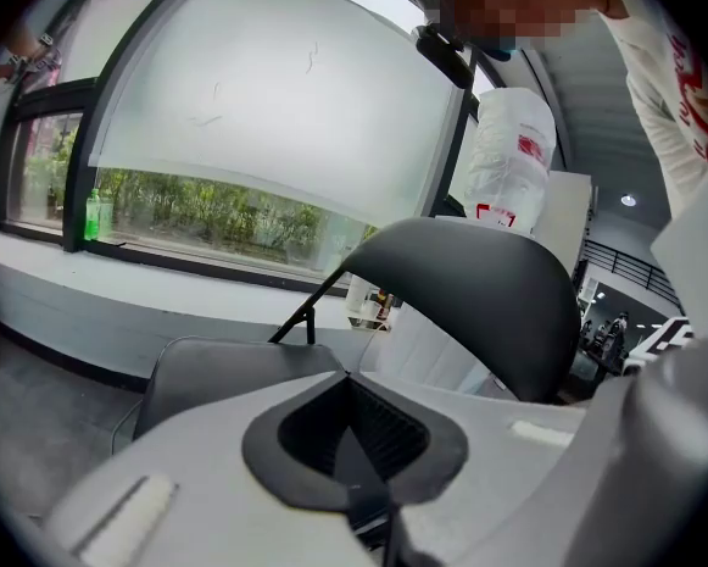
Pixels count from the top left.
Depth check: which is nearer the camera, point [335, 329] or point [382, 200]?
point [335, 329]
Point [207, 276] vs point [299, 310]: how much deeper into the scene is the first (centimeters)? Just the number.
14.8
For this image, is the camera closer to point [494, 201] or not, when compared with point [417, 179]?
Yes.
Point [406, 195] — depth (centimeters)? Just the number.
90.3
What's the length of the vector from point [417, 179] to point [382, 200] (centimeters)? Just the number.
25.4
